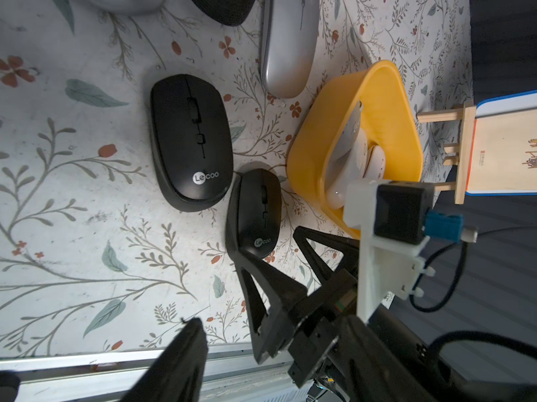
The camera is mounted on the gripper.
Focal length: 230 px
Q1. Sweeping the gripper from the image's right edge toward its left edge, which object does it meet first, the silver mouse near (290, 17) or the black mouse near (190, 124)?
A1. the silver mouse

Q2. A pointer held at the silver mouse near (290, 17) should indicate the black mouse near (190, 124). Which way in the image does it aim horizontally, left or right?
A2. left

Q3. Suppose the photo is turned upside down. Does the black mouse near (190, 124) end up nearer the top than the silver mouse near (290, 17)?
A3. yes

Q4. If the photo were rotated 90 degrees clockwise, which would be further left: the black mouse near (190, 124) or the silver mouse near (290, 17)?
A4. the black mouse

